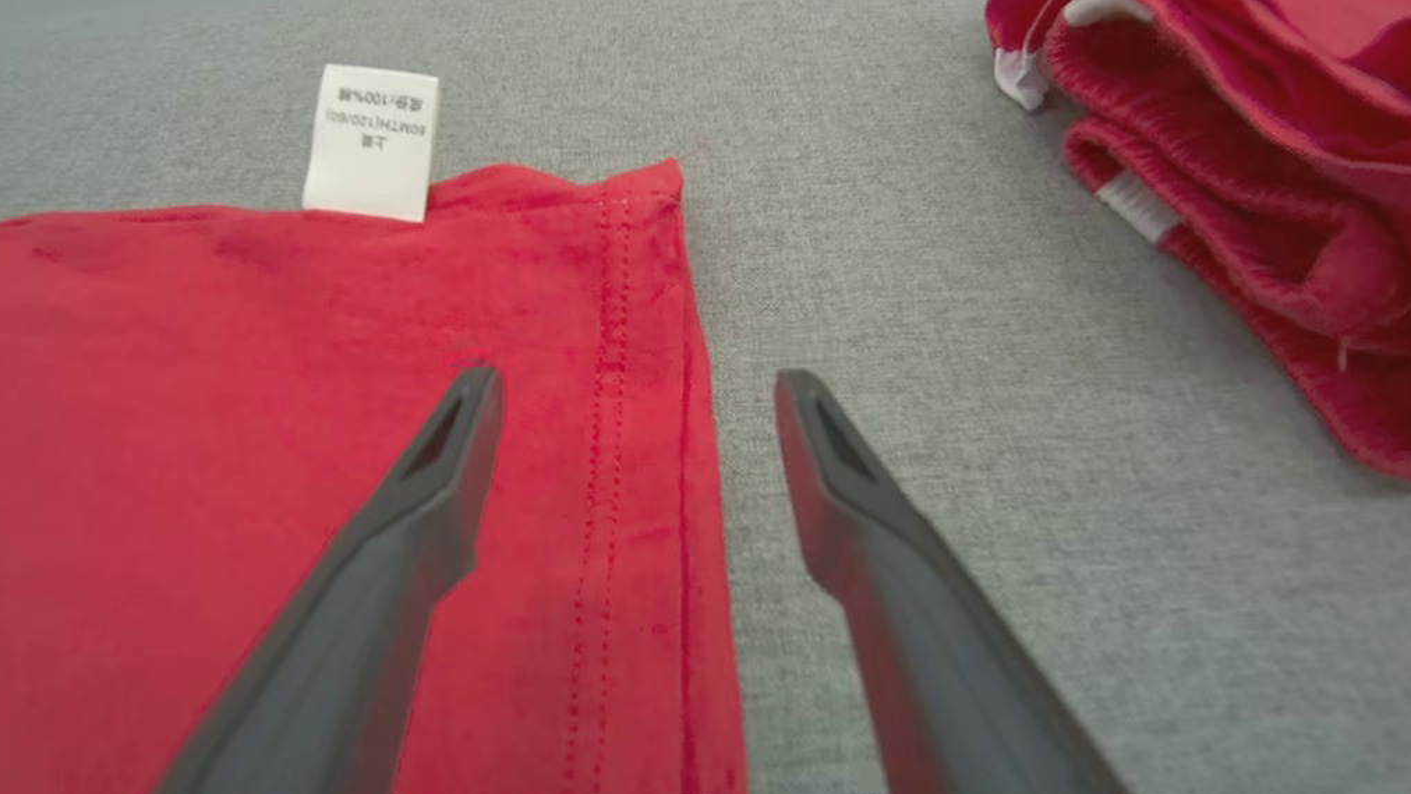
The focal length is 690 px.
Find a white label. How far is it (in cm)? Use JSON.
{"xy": [379, 105], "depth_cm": 14.9}
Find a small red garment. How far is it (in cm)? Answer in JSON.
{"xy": [1265, 28], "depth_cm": 11.6}
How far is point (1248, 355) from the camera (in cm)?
14.1
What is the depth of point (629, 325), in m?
0.145
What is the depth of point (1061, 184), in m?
0.173
